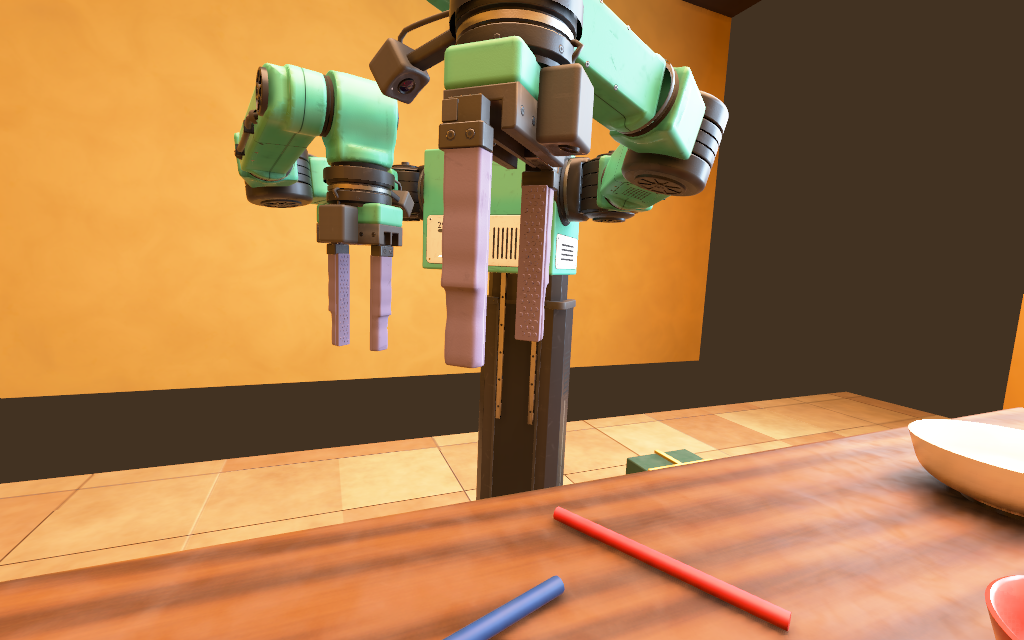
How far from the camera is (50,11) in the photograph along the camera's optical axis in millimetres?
2617

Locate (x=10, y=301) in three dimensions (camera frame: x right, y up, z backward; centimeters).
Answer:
(-304.8, 11.2, -270.9)

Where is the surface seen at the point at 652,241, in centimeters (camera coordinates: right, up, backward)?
(142.0, 79.4, -450.6)

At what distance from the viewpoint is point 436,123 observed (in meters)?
3.544

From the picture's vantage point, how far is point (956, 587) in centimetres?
33.3

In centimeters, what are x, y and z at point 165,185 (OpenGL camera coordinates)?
(-227.6, 88.4, -292.9)

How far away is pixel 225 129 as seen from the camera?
3.016 metres

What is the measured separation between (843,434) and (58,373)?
4.960 m

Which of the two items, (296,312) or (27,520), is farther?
(296,312)

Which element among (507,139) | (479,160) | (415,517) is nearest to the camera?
(479,160)

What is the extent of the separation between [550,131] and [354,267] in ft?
11.379

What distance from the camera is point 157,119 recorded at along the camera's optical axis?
2.870 metres

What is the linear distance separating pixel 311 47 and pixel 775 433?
4028mm

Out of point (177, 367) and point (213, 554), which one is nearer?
point (213, 554)

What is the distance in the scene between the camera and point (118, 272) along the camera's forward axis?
9.487 ft

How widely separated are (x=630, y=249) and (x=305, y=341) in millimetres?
3052

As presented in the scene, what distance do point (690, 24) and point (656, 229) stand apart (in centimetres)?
199.7

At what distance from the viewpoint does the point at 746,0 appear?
423.7 centimetres

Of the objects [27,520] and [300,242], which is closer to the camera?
[27,520]

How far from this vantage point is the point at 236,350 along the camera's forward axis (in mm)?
3206

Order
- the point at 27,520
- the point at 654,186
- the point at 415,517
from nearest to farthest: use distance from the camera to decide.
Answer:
the point at 415,517 → the point at 654,186 → the point at 27,520

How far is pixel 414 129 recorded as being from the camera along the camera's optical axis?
3486 mm

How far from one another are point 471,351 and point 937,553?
1.479 ft
